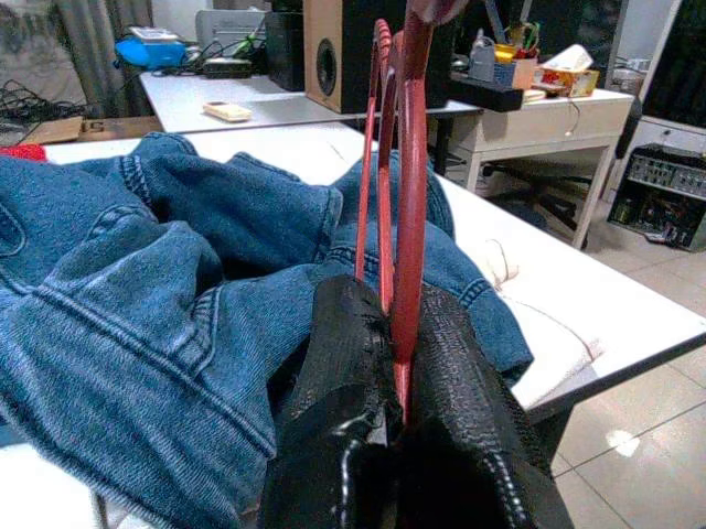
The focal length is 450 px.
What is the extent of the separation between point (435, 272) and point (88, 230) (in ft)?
0.567

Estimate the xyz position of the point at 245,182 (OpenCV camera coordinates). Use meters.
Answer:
(-0.055, -0.043, 0.242)

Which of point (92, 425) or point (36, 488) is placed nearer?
point (92, 425)

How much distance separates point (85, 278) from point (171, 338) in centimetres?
3.4

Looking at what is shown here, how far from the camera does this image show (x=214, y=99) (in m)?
1.015

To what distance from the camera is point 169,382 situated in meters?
0.134

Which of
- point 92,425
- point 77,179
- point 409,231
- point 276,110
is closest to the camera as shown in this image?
point 409,231

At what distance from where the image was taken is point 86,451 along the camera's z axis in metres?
0.118

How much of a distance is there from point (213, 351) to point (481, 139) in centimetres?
102.3

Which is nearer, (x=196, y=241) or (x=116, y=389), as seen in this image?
(x=116, y=389)

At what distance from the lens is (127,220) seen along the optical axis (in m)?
0.182

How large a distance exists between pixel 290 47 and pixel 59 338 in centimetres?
108.8

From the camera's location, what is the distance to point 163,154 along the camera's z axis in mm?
241

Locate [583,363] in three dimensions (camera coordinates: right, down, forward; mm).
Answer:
(145, 62, 277)

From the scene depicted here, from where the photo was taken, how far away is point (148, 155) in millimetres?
240

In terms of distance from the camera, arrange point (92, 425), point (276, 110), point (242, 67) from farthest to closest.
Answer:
point (242, 67), point (276, 110), point (92, 425)

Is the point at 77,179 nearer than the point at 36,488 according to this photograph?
No

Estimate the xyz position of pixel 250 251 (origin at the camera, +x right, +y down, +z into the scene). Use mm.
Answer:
(-56, -6, 259)

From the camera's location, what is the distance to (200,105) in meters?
0.967

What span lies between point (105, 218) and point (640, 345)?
32.8 cm

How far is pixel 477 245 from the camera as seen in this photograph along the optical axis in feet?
1.252

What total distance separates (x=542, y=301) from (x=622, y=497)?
0.922 meters

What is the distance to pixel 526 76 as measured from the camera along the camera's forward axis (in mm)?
1104
